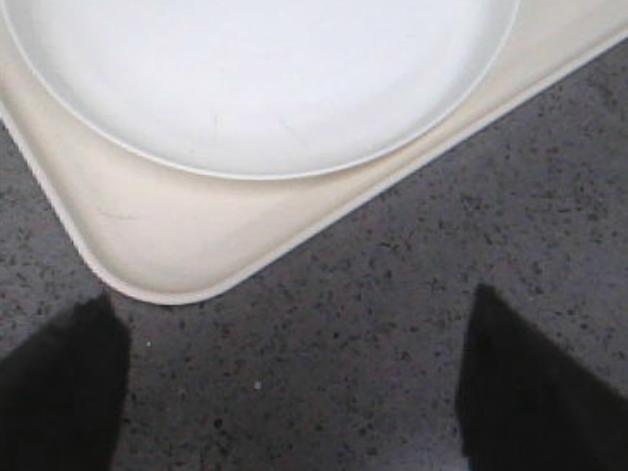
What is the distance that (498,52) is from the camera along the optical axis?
0.936 ft

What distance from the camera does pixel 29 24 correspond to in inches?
11.22

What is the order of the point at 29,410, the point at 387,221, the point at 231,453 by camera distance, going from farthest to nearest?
the point at 387,221
the point at 231,453
the point at 29,410

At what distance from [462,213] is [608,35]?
0.296ft

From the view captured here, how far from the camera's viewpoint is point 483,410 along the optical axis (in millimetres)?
112

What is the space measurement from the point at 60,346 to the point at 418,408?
7.01 inches

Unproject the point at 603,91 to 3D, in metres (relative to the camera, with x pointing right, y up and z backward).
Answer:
(0.103, 0.051, -0.300)

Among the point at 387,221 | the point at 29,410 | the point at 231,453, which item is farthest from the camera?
the point at 387,221

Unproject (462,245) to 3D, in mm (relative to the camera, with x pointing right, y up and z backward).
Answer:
(49, -3, -279)

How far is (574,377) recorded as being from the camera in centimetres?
9.5

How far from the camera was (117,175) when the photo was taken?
0.28 meters

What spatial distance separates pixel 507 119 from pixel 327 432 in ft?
0.41

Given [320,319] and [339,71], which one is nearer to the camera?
[320,319]

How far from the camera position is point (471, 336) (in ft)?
0.39

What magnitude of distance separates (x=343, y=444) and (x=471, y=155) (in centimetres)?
10.6

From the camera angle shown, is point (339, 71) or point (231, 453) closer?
point (231, 453)

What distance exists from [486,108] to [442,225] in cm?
4.7

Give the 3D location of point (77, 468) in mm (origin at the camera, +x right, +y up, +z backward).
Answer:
(-28, -28, -103)

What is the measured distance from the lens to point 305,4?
0.30 meters

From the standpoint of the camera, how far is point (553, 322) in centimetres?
27.3

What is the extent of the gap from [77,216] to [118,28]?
73 millimetres

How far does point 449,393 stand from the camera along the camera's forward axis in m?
0.26
